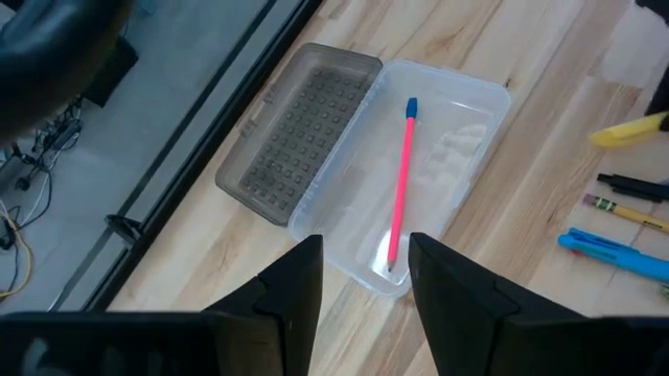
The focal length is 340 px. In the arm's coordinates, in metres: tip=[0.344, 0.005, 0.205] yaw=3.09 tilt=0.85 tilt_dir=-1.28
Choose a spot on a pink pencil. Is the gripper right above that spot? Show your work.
Pink pencil: at (400, 179)
Spot straight below the gripper: (437, 311)
Offset right in the picture: about -0.018 m
Offset up in the picture: about 0.125 m
Picture right, in the arm's axes = (cos(yaw), sin(yaw)) = (cos(3.09), sin(3.09)) = (-0.999, 0.052)
Picture up, in the arm's axes = (-sin(yaw), cos(yaw)) = (-0.052, -0.999)
Move = offset right * picture right + offset up * picture up = -0.018 * (-0.999, 0.052) + 0.125 * (-0.052, -0.999) = (0.011, -0.126) m
Target = tip + move = (0.344, 0.005) + (0.011, -0.126) = (0.355, -0.121) m
Distance to move = sqrt(0.011^2 + (-0.126)^2) = 0.126 m
Lined up (within 0.02 m)? 0.126 >= 0.02, so no
